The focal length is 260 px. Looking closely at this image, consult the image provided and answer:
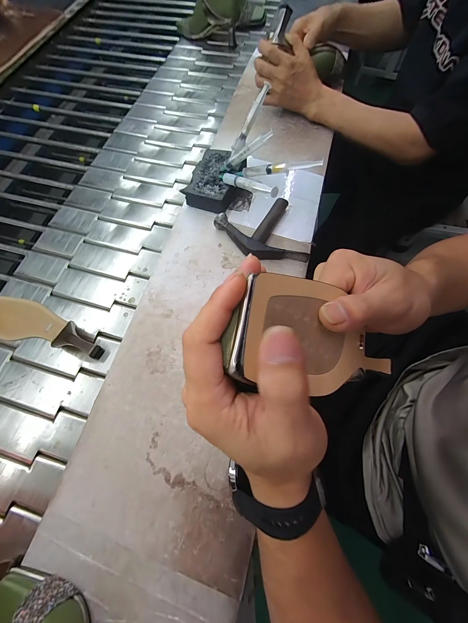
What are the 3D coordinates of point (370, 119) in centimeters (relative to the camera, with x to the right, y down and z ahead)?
(28.2, -39.8, 53.5)

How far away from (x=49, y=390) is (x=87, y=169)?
52.2 cm

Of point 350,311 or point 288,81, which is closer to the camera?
point 350,311

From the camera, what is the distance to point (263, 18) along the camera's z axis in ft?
2.947

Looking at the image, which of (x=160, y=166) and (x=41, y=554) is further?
(x=160, y=166)

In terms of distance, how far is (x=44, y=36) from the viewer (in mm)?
888

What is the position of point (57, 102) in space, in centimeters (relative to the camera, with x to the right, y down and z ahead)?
(-51.0, -60.3, 74.6)

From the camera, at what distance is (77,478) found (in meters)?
0.322

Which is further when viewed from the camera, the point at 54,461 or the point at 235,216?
the point at 235,216

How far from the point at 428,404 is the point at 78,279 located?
0.619 m

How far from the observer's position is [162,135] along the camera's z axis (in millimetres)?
672

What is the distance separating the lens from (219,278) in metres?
0.432

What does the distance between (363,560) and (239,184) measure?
2.206 ft

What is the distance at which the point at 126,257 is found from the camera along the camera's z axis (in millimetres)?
519

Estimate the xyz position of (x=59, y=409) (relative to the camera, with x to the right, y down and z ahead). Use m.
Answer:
(-0.274, 0.154, 0.408)

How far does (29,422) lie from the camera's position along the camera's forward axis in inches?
15.83

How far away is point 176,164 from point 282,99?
0.274 m

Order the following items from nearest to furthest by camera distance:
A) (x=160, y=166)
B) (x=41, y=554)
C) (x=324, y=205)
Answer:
(x=41, y=554) < (x=160, y=166) < (x=324, y=205)

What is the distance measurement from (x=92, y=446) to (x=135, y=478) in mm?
73

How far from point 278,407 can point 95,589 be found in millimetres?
347

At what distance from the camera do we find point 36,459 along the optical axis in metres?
0.382

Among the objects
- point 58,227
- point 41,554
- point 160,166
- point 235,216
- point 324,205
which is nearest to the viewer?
point 41,554

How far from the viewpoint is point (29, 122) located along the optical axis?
2.334 ft
